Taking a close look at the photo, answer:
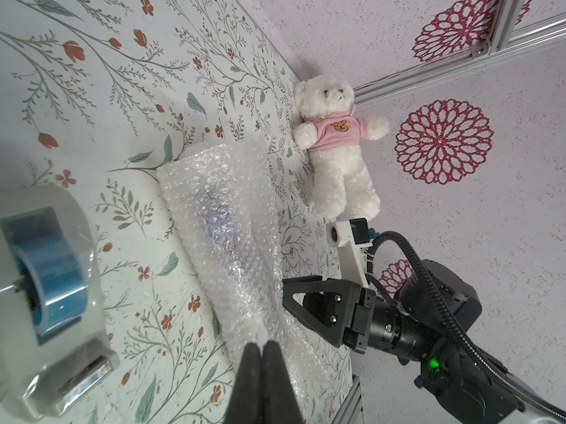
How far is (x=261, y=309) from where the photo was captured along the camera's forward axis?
28.2 cm

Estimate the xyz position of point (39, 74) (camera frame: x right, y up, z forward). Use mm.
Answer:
(-163, 87, 165)

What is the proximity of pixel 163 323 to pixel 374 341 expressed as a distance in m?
0.227

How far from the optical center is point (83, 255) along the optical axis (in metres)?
0.141

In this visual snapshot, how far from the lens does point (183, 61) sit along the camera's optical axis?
293 millimetres

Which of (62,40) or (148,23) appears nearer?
(62,40)

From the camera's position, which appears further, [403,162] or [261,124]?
[403,162]

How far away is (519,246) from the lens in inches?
25.18

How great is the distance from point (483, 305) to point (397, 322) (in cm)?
48.8

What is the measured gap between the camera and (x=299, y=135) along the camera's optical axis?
544 mm

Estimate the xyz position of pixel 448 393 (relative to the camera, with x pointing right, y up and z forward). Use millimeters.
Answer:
(177, -183, 309)

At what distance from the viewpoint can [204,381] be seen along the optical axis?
0.860 feet

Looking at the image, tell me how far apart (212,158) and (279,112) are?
305 mm

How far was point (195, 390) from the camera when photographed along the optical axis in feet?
0.826

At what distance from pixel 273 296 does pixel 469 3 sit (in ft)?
2.162

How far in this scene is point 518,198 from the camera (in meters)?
0.645

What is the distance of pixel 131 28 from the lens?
0.235 meters

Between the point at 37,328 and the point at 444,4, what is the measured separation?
2.453 feet

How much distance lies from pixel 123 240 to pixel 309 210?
1.341ft

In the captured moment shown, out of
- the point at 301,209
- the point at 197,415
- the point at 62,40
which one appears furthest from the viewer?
the point at 301,209

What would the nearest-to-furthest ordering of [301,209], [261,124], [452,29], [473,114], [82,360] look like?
[82,360]
[261,124]
[301,209]
[452,29]
[473,114]

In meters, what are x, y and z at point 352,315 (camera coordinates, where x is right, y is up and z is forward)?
(0.074, -0.106, 0.300)

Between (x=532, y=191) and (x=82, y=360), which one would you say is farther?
(x=532, y=191)
